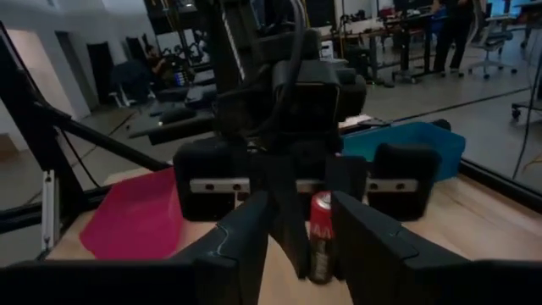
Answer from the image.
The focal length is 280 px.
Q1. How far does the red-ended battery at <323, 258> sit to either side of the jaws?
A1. 1.3 centimeters right

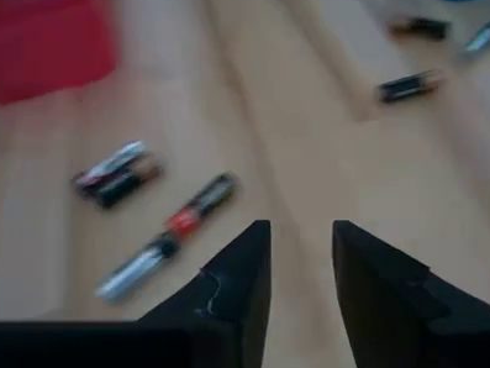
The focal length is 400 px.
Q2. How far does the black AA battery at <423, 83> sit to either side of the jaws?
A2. 10.8 centimeters right

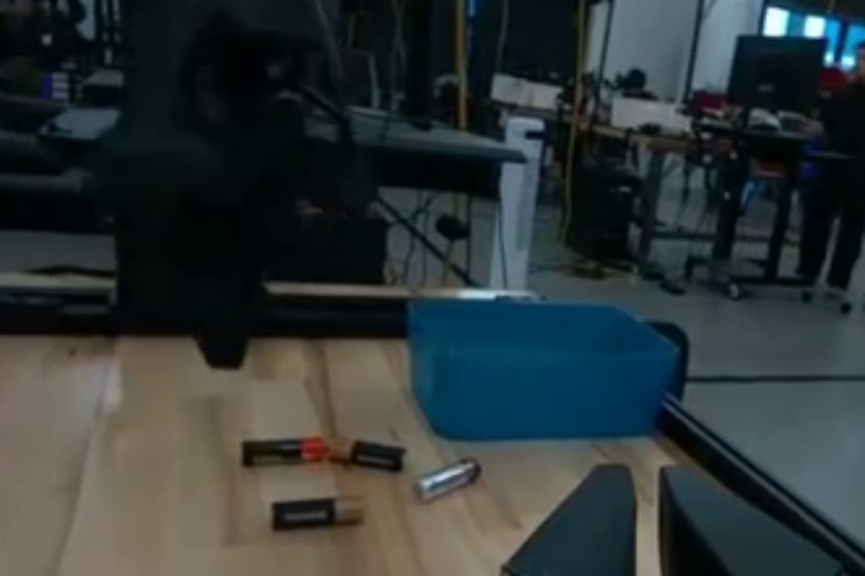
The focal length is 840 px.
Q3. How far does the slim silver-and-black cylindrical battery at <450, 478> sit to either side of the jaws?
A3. 7.6 centimeters left

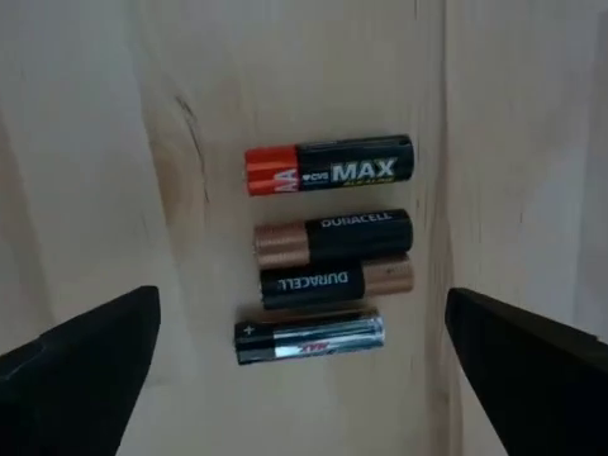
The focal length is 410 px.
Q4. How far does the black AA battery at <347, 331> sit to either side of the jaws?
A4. 1.7 centimeters right

